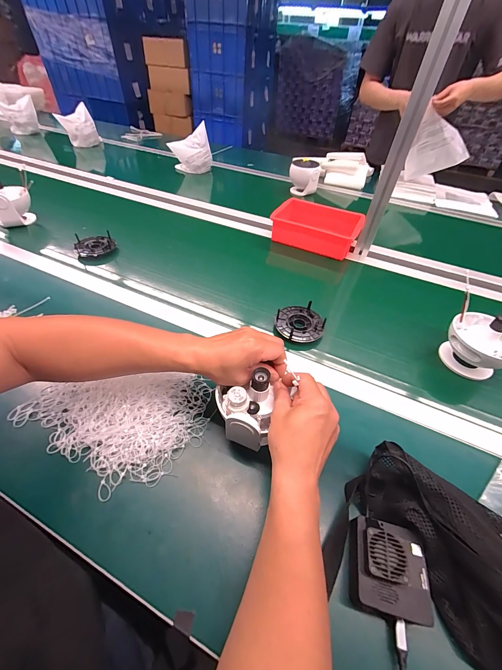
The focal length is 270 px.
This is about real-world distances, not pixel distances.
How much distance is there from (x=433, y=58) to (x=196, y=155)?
86.5 cm

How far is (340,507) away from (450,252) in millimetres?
1241

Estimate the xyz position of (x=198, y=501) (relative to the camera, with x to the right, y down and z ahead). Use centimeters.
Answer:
(-6.8, 21.6, 34.8)

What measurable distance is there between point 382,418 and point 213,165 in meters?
1.318

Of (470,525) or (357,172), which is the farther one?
(357,172)

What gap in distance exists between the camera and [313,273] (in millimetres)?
805

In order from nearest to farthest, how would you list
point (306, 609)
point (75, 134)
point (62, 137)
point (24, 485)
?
point (306, 609) < point (24, 485) < point (75, 134) < point (62, 137)

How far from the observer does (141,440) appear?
0.373m

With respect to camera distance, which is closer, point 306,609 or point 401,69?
point 306,609

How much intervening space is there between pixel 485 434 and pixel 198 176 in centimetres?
131.1

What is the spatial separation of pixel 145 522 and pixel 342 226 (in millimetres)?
822

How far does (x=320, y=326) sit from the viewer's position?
21.43 inches

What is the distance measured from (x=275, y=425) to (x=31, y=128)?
2.033 meters

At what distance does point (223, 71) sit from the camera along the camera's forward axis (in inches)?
83.19

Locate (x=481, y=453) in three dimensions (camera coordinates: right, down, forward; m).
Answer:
(0.342, 0.175, 0.397)

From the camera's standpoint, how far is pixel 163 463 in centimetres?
36.7

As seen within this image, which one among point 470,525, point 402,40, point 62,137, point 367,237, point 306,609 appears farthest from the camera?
point 62,137

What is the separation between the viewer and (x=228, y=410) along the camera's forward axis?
0.337m

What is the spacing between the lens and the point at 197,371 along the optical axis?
1.140 feet

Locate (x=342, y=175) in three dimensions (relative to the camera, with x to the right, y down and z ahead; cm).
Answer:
(39.4, -68.4, 114.9)

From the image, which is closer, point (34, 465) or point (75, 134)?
point (34, 465)

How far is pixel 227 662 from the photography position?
0.234 m

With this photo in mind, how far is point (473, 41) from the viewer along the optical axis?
91.9 cm
